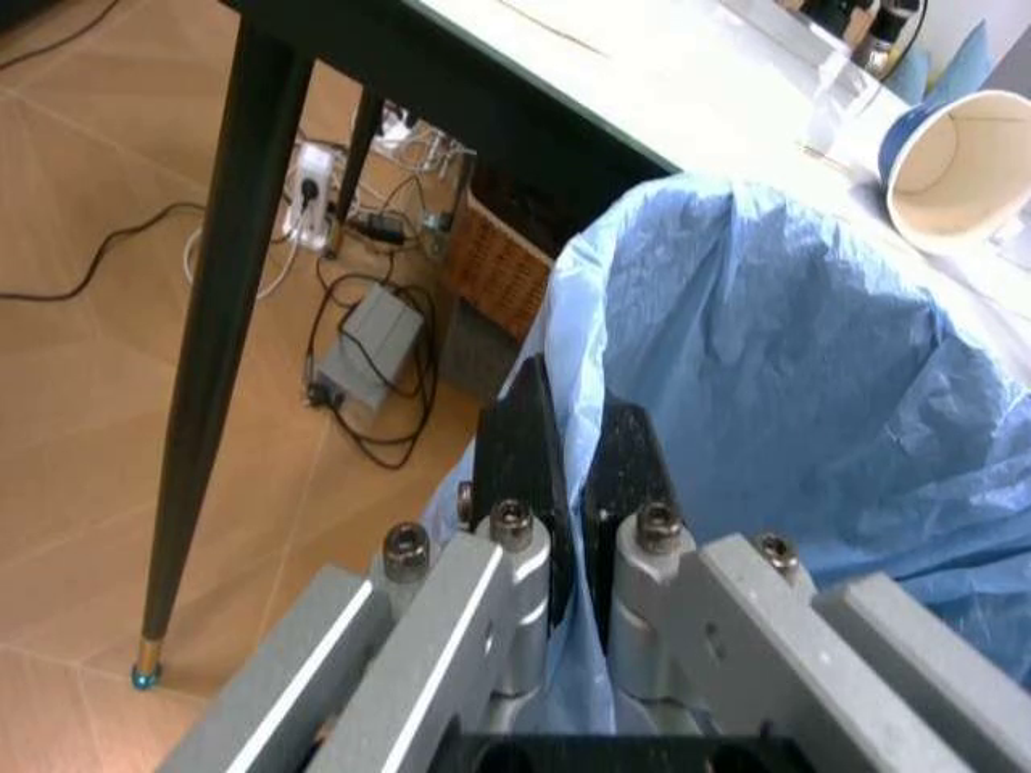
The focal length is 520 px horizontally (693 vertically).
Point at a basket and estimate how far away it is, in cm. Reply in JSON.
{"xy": [495, 269], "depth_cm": 108.9}
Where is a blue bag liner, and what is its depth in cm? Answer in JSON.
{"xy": [822, 403], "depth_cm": 21.1}
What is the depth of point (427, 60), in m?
0.258
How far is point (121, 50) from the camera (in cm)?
126.9
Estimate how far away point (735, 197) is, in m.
0.171
